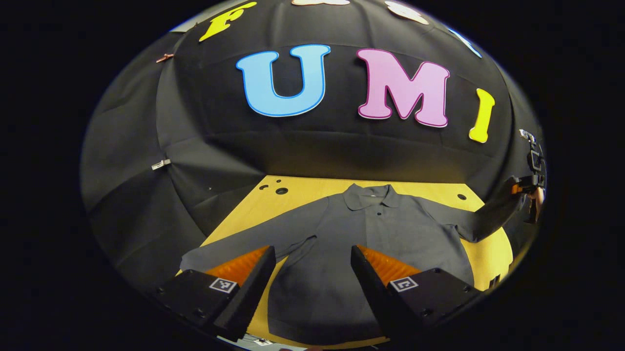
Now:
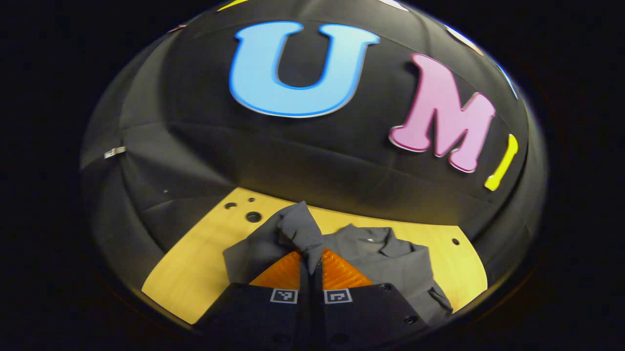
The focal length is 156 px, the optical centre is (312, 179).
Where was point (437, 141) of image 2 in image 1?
[398, 107]
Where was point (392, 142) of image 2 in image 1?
[362, 116]
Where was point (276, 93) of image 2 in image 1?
[279, 102]
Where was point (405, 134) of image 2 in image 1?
[369, 109]
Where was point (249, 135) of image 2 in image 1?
[268, 133]
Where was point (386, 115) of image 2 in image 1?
[352, 99]
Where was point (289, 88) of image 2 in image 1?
[286, 98]
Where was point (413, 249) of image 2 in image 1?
[415, 201]
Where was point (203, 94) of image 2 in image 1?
[229, 111]
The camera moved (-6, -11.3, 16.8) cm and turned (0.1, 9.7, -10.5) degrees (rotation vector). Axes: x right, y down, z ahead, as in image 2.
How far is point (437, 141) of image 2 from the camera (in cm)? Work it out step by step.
In image 1: (398, 107)
Lens distortion: too large to triangulate
Depth by eye ≈ 29.3 cm
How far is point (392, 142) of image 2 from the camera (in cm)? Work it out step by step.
In image 1: (362, 116)
Lens distortion: too large to triangulate
Depth by eye ≈ 32.9 cm
